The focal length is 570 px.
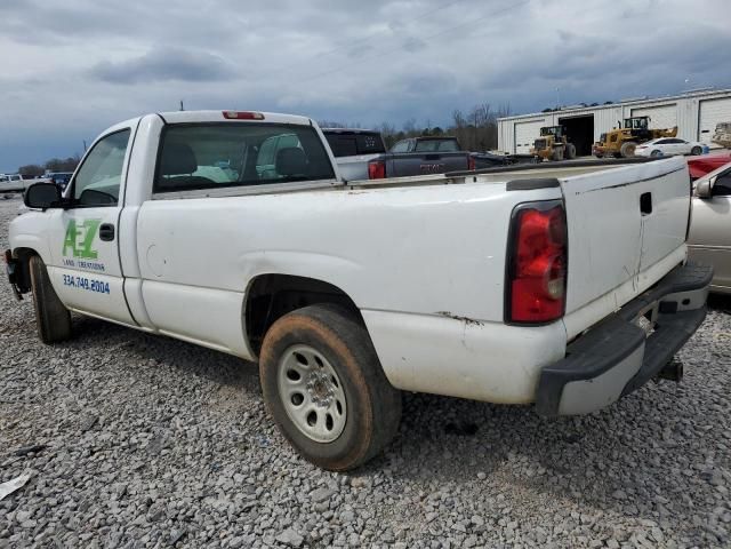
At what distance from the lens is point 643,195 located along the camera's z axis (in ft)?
9.10

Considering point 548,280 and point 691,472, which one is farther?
point 691,472

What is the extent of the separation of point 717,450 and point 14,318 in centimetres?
682

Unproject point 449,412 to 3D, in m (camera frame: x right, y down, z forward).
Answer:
(0.51, 0.84, 3.49)

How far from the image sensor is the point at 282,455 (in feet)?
10.4

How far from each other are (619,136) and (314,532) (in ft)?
163

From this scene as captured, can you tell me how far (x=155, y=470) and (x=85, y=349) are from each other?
2.52m

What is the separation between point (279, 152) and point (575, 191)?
111 inches

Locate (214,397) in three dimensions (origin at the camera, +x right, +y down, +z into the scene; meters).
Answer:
(-1.05, 0.85, 3.96)

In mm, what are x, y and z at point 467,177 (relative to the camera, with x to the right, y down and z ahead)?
(719, -679, 4031)

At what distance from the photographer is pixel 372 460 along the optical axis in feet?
9.92

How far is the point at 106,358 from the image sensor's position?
4863 millimetres

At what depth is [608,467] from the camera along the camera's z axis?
2.86 m

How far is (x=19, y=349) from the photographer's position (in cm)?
528

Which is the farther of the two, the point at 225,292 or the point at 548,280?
the point at 225,292

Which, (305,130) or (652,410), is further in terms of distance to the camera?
(305,130)

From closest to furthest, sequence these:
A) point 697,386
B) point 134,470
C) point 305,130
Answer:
1. point 134,470
2. point 697,386
3. point 305,130

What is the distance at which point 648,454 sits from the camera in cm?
295

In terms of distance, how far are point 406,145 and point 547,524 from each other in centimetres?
1595

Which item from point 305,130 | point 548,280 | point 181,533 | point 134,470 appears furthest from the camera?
point 305,130

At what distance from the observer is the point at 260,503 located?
108 inches

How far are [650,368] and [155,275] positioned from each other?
2821 mm

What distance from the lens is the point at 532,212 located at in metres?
2.08
